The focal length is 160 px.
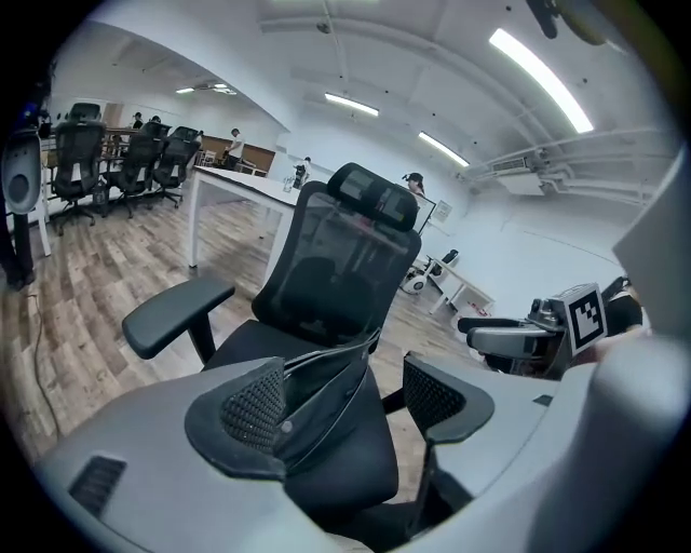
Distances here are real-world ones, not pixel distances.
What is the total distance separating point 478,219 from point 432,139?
249.1cm

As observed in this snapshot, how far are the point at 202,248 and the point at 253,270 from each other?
0.59 m

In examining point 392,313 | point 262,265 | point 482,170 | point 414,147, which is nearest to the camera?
point 262,265

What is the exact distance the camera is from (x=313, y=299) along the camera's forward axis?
56.9 cm

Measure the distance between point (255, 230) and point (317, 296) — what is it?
2156 millimetres

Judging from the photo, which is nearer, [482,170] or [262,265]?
[262,265]

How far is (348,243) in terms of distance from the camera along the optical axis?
1.958 ft

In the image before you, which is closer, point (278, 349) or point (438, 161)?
point (278, 349)

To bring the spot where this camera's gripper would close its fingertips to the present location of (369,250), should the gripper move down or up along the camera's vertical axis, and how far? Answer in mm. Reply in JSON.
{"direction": "up", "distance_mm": 151}

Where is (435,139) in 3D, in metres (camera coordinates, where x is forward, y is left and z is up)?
(2.599, -1.844, 2.876)

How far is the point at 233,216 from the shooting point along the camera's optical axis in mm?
2222

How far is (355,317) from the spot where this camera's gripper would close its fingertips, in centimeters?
49.8

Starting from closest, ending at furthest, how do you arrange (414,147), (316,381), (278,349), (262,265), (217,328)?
1. (316,381)
2. (278,349)
3. (217,328)
4. (262,265)
5. (414,147)

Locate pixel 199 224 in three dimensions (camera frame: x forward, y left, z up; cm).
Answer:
(158.0, 188.2, 65.2)

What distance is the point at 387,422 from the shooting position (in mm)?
372

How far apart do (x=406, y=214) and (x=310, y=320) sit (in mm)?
551

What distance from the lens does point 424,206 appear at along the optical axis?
1.35 m

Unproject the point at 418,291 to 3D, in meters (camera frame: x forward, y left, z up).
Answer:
(2.846, -1.285, -0.284)

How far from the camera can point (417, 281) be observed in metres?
2.73

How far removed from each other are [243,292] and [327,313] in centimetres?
92.4

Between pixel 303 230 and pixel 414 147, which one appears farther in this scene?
pixel 414 147

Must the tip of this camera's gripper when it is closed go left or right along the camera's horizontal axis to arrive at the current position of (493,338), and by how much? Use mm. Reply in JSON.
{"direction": "right", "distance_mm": 151}

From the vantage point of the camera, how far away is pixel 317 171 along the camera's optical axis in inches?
176.42

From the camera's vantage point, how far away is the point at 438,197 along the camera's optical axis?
4.28 meters

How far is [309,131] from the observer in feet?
12.90

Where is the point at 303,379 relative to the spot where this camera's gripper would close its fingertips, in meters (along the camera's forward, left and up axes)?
(0.106, 0.074, -0.103)

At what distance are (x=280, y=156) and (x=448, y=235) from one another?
6048mm
